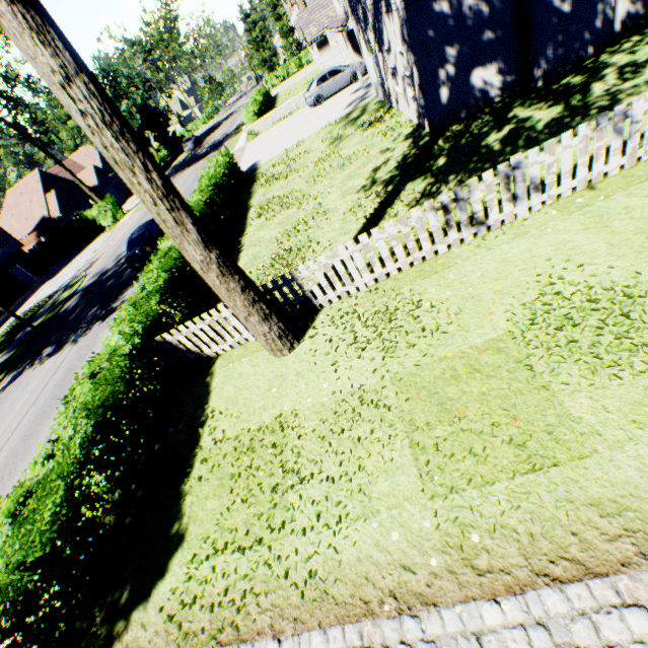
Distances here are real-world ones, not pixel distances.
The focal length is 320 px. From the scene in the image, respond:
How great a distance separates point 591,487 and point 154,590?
20.1 feet

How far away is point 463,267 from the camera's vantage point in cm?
642

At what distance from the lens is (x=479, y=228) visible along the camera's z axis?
21.6 feet

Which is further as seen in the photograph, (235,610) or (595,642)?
(235,610)

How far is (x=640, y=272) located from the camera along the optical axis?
4.69 metres

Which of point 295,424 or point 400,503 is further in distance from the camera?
point 295,424

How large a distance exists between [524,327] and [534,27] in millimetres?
9813

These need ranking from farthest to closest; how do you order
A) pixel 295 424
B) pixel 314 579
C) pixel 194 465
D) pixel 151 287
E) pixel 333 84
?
1. pixel 333 84
2. pixel 151 287
3. pixel 194 465
4. pixel 295 424
5. pixel 314 579

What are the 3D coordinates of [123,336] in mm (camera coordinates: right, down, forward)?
(-4533, 274, 7337)

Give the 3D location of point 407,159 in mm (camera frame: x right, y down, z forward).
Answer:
(2777, -5483, 10814)

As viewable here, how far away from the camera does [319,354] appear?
6.70 meters

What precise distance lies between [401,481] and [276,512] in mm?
1971

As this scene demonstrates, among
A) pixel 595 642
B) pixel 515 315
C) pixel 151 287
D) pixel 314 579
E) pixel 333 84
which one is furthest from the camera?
pixel 333 84

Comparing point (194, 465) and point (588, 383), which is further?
point (194, 465)

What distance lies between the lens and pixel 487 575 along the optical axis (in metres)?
3.36

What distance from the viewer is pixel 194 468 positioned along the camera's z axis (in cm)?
626

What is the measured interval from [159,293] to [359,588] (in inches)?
323

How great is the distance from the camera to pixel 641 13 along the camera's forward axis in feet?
31.3

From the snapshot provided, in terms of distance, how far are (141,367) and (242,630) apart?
543 cm

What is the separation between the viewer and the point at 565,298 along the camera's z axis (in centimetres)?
495

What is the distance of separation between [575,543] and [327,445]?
10.4 ft

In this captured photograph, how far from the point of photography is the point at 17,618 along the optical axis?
417 centimetres

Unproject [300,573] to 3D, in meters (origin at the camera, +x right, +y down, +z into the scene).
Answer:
(-0.30, 3.22, 4.19)
